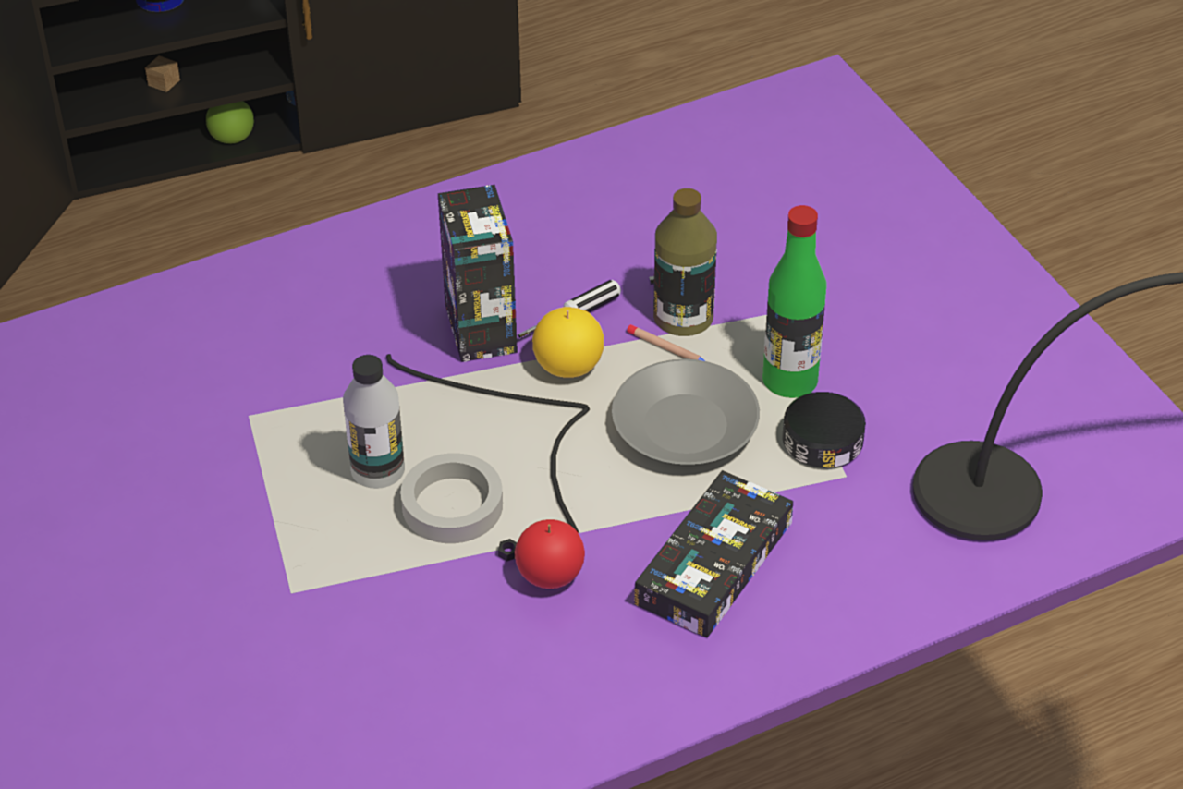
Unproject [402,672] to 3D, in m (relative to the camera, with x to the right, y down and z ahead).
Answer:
(-0.180, 0.265, 2.215)

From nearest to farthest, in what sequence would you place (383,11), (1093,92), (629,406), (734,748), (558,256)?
(629,406)
(558,256)
(734,748)
(383,11)
(1093,92)

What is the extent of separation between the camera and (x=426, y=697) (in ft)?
7.195

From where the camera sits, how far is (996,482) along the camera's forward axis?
2.360 m

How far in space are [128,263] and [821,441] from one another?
190.9 centimetres

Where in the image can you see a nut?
(505, 546)

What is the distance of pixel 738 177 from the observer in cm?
273.1

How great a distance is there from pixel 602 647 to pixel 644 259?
56.3 cm

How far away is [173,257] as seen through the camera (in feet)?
13.045

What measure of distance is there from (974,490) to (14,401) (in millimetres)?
1016

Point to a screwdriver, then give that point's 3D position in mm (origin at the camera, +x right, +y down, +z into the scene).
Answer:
(589, 299), at (-3, -104, 2553)

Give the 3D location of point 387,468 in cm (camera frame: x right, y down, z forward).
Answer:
(-20.8, 7.6, 236.7)

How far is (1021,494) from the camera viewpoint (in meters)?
2.348

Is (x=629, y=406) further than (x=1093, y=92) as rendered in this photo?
No

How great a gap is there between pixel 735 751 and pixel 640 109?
4.750 feet

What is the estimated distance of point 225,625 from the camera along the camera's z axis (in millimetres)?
2257

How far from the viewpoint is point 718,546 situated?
2278 mm

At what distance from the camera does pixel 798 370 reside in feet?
8.018
